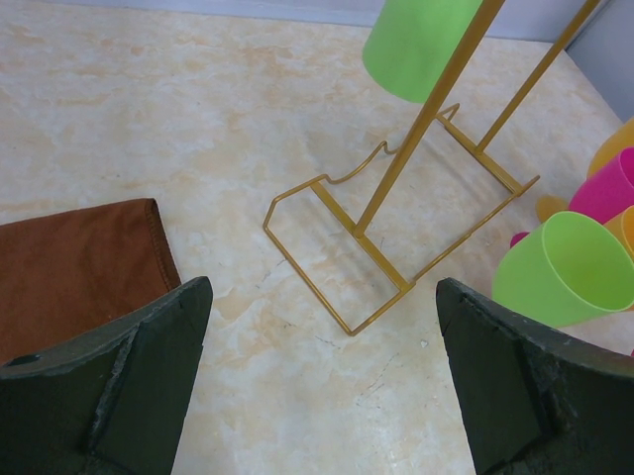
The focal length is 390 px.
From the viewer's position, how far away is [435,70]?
0.30m

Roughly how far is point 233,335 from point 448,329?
10.32 inches

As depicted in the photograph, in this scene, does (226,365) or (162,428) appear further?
(226,365)

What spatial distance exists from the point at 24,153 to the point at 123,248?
0.16 meters

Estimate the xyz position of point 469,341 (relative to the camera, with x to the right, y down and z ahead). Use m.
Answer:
(0.044, 0.031, 0.116)

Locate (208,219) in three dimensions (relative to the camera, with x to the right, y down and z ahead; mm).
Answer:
(-121, -20, 411)

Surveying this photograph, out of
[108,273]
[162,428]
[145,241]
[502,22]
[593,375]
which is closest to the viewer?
[593,375]

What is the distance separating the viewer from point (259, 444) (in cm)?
32.0

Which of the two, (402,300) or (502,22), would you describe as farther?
(502,22)

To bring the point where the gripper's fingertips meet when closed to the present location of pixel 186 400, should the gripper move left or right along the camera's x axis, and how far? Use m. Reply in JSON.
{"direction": "left", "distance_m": 0.045}

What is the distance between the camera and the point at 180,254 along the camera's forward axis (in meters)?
0.38

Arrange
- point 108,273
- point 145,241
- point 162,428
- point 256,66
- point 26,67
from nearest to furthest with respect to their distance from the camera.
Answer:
point 162,428 < point 108,273 < point 145,241 < point 26,67 < point 256,66

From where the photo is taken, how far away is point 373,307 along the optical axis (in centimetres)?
40.8

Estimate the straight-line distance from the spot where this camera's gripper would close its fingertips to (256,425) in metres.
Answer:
0.23

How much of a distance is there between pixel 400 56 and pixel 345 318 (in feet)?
0.80

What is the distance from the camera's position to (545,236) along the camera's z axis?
31.8 cm

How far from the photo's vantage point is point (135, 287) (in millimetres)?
344

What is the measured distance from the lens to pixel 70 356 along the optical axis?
7.6cm

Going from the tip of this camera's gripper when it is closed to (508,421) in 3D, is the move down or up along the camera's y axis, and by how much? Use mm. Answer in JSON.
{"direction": "down", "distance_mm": 24}

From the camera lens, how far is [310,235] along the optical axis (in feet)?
1.42

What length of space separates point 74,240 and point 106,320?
0.09m

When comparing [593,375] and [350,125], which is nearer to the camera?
[593,375]

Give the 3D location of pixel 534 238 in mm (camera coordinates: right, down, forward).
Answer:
(163, 1, 294)

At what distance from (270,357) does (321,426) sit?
0.07 m

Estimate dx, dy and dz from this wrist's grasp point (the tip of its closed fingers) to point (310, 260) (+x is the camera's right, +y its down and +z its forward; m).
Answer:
(-0.013, 0.005, 0.267)

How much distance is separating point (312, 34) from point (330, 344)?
1.630 feet

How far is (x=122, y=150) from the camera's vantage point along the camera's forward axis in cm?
42.5
